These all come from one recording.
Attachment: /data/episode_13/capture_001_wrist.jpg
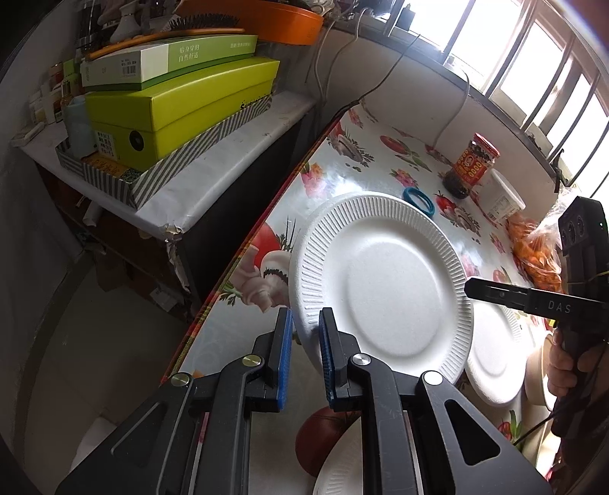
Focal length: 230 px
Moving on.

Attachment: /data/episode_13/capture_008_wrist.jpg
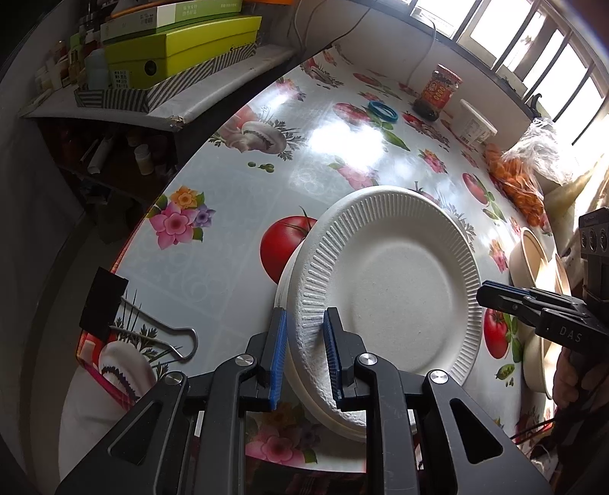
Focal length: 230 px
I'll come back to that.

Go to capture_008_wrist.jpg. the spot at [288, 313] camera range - 11.8 cm
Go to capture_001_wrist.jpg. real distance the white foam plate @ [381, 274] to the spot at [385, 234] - 3.7 cm
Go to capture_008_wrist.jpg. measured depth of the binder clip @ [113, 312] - 12.1 cm
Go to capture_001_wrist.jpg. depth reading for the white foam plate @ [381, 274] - 16.9 cm
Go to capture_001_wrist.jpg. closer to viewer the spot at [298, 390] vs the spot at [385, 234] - The spot at [298, 390]
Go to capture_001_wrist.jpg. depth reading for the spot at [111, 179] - 16.8 cm
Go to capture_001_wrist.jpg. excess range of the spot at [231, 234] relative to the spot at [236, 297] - 22.1 cm
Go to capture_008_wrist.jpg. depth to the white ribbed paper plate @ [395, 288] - 15.4 cm
